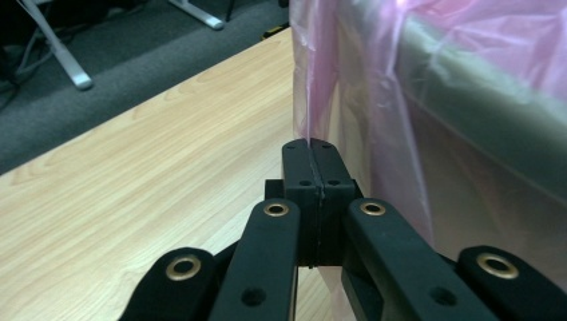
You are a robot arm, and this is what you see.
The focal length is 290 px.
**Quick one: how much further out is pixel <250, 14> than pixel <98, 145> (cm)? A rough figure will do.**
approximately 147 centimeters

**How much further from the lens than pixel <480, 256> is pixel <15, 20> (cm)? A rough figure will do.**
approximately 129 centimeters

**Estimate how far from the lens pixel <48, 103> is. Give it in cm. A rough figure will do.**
approximately 126 centimeters

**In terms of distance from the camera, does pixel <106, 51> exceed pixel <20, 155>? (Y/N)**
Y

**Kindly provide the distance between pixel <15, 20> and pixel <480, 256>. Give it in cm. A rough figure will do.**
approximately 195 centimeters

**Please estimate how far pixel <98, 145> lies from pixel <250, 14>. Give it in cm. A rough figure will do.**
approximately 172 centimeters

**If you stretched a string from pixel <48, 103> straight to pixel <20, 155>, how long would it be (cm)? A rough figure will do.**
approximately 29 centimeters

